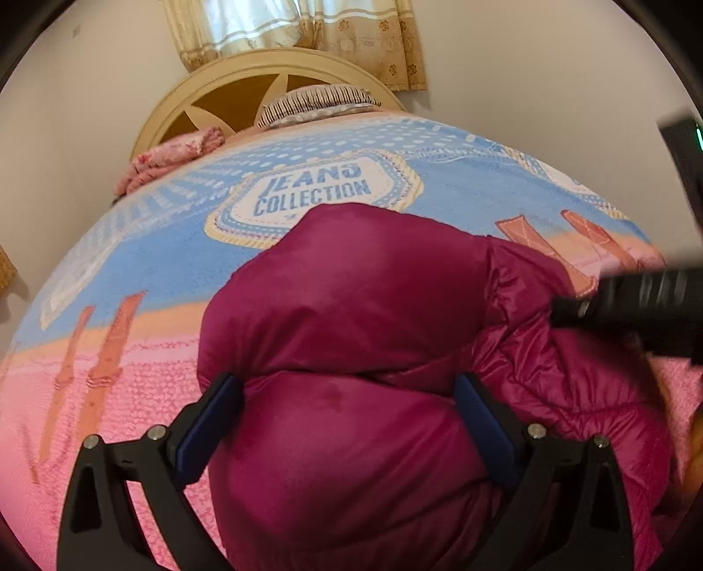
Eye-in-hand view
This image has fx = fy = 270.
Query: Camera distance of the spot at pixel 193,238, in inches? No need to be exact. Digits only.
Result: 13
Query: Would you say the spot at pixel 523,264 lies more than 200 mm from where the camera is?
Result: no
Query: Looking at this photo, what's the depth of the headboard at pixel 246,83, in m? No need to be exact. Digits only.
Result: 1.06
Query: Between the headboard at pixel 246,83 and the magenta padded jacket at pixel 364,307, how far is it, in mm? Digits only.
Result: 1641
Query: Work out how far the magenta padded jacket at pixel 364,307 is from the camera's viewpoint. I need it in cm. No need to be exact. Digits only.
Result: 10
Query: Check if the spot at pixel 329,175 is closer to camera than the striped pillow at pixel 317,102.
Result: yes
